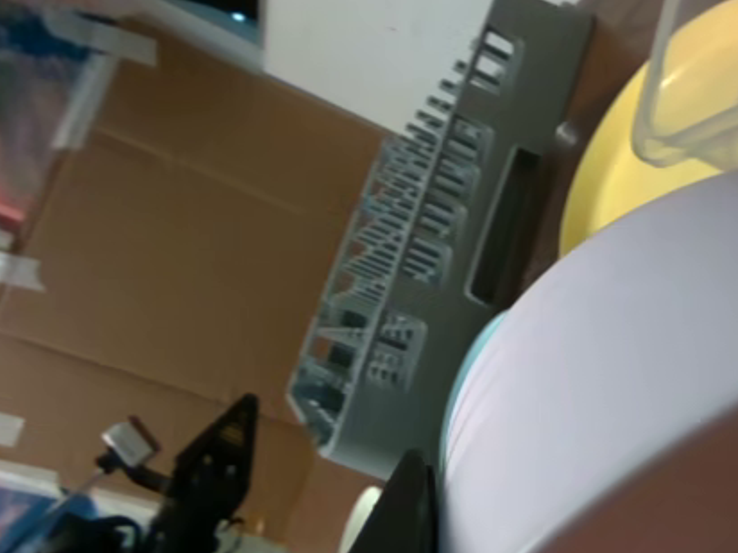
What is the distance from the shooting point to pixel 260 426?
1.100m

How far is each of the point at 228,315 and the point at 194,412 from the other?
0.597 ft

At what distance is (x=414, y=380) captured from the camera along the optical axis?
0.485 metres

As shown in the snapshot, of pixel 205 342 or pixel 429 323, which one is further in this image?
pixel 205 342

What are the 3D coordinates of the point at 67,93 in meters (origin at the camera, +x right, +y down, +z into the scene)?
(-0.513, -0.314, 1.065)

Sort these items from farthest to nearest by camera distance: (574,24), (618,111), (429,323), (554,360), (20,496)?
1. (20,496)
2. (574,24)
3. (429,323)
4. (618,111)
5. (554,360)

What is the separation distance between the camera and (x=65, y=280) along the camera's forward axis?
105.1 centimetres

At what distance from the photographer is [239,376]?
109.5cm

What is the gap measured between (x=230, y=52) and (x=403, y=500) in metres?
1.156

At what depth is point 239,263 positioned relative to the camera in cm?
110.1

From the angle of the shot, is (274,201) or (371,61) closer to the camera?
(371,61)

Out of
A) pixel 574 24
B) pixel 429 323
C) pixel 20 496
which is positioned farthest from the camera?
pixel 20 496

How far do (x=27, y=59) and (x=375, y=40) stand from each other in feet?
2.006

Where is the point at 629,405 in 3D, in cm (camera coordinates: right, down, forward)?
(2.8, 1.4, 6.0)

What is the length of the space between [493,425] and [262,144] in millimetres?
1091

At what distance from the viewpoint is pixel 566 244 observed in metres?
0.377

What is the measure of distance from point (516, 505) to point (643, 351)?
0.90 inches

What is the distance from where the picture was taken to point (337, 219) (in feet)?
3.728

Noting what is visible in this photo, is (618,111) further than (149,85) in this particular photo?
No

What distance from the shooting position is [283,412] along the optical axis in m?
1.108

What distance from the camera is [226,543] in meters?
0.536

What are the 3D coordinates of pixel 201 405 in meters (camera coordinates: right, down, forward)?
(-0.297, 0.232, 1.083)
